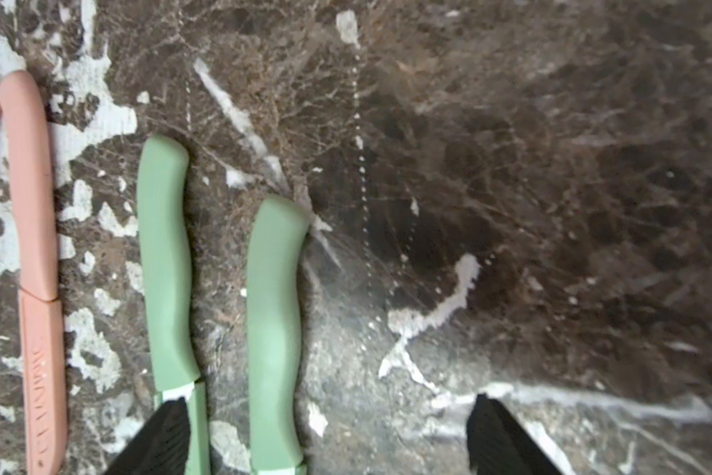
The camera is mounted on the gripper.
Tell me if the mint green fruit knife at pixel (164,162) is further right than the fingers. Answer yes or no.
No
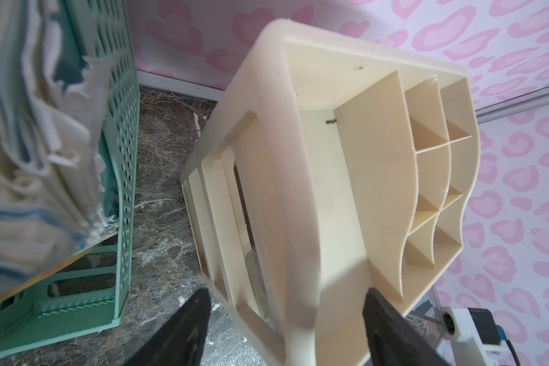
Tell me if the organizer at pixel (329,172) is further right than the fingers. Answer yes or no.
Yes
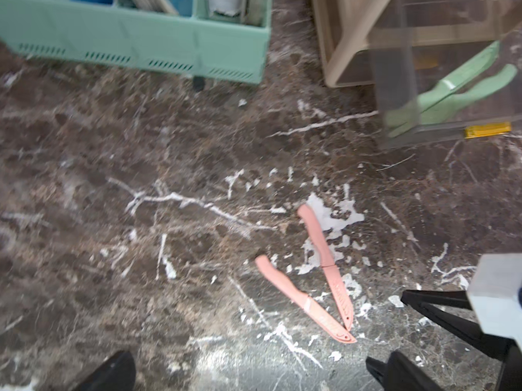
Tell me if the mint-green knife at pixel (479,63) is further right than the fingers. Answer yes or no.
Yes
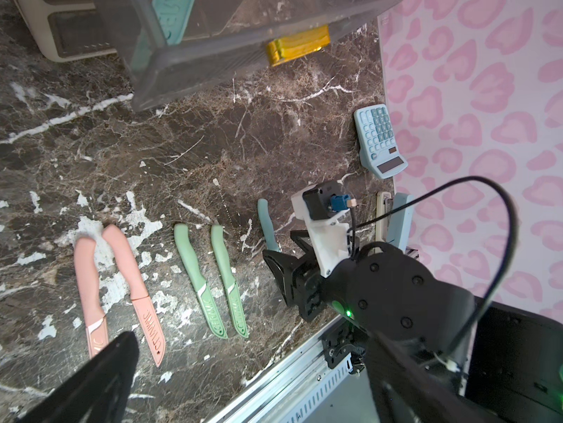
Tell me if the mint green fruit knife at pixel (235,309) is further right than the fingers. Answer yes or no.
No
